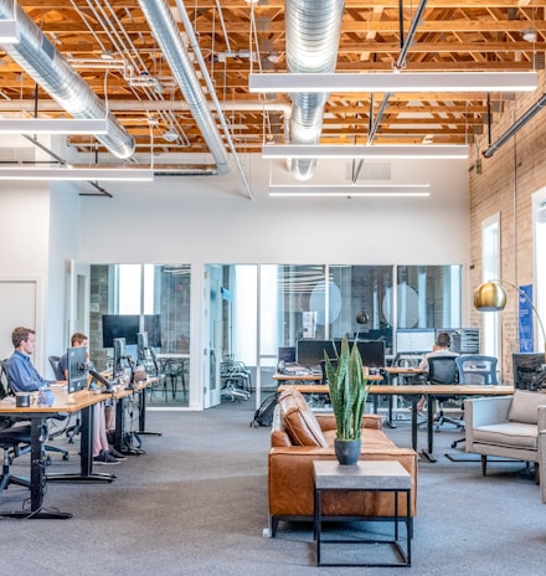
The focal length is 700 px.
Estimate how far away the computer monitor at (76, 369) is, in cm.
579.7
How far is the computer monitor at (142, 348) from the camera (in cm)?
797.7
